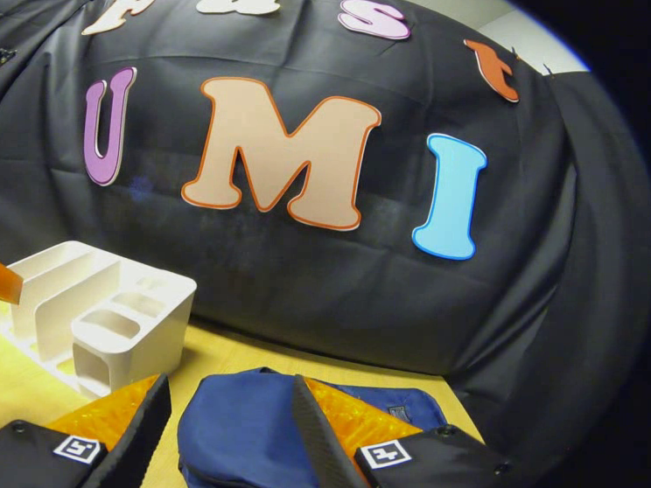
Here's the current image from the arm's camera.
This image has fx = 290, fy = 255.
Input: How distant is pixel (78, 361) from the schoolbag @ (241, 444) in meters?
Output: about 0.236 m
Input: Give the depth of the schoolbag @ (241, 444) relative to the camera. I need it in meters.
Output: about 0.215 m
Input: Depth of pixel (131, 225) from the viewer in meters?
Output: about 0.515 m
Input: Need depth of pixel (145, 304) from the camera. I need it in meters.
Output: about 0.339 m
Input: Along the viewing direction, how far away is pixel (78, 361) in meters?
Output: about 0.217 m
Input: Is pixel (65, 273) less than 0.15 m out from the lens?
Output: nope
Input: Depth reading at pixel (419, 155) in meters?
Output: about 0.531 m
Input: How far back from the lens is pixel (109, 77) in meters?
Output: about 0.401 m
